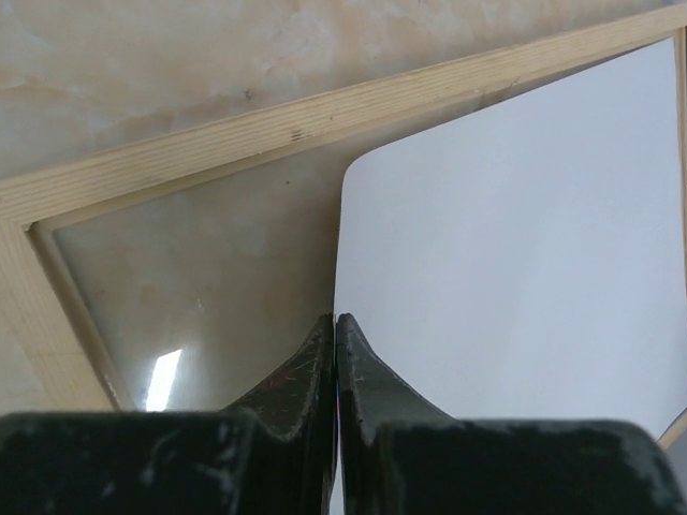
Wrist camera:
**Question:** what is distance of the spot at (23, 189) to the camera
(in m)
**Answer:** 0.141 meters from the camera.

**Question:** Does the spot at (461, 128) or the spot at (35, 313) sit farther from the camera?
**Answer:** It's the spot at (461, 128).

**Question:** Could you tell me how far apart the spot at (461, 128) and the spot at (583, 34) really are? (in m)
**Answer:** Just about 0.107 meters.

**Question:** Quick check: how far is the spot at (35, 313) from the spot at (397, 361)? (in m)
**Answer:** Close to 0.151 meters.

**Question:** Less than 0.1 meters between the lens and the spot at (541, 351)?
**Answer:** No.

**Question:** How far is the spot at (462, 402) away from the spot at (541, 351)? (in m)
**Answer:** 0.070 meters or so.

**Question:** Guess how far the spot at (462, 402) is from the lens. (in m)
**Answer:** Maybe 0.254 meters.

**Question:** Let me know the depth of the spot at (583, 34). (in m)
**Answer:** The depth is 0.263 meters.

